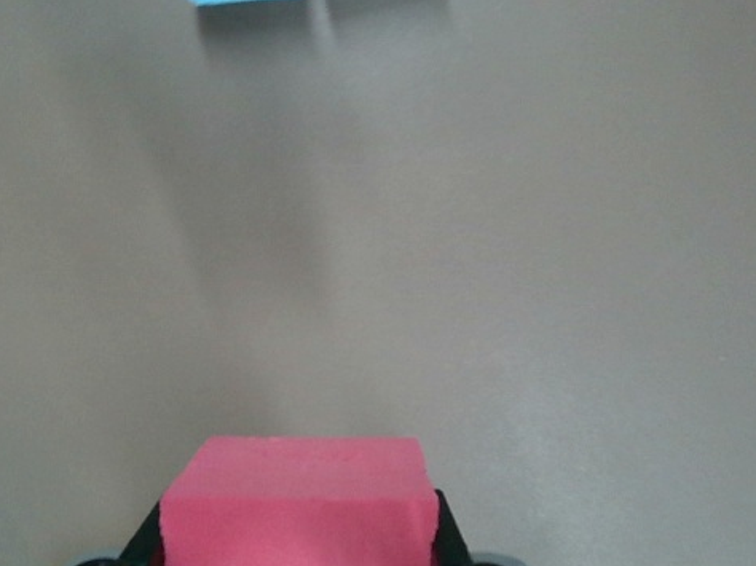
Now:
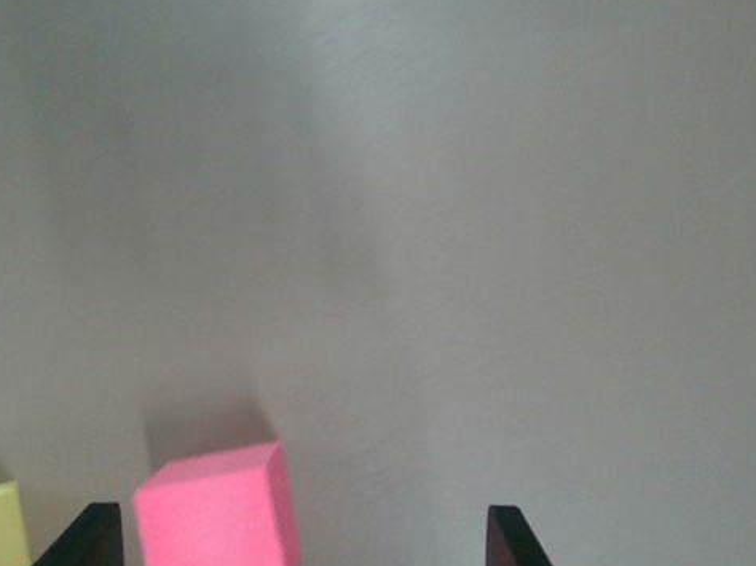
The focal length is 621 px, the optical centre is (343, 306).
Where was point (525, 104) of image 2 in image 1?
[446, 222]
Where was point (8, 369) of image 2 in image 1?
[36, 516]
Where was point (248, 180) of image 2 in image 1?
[199, 333]
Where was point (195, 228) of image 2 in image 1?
[162, 382]
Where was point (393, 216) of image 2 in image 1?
[335, 347]
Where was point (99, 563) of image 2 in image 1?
on the gripper
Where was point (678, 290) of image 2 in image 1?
[615, 380]
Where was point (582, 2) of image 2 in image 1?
[491, 107]
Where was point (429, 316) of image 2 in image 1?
[383, 432]
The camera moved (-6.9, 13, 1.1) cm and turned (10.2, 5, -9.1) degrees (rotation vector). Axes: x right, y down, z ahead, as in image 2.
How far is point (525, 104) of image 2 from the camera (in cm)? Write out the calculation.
Match in image 1: (446, 222)
Lens distortion: small
With the camera's turn undone = (446, 222) rotated by (-10.2, -5, 9.1) degrees = (394, 346)
Disparity in y = 346 - 104 = 242 px
Pixels from centre = 346 - 306 = 40 px
Depth = (focal length · move down - pixels from centre · move ahead) / disparity = (621 · 13 - 40 · 1.1) / 242 = (8073 - 44) / 242 = 8029 / 242 = 33.2 cm
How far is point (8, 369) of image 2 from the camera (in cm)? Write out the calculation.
Match in image 1: (36, 516)
Lens distortion: small
With the camera's turn undone = (36, 516) rotated by (-10.2, -5, 9.1) degrees = (-105, 599)
Disparity in y = 599 - 369 = 230 px
Pixels from centre = 599 - 306 = 293 px
Depth = (focal length · move down - pixels from centre · move ahead) / disparity = (621 · 13 - 293 · 1.1) / 230 = (8073 - 322.3) / 230 = 7750.7 / 230 = 33.7 cm
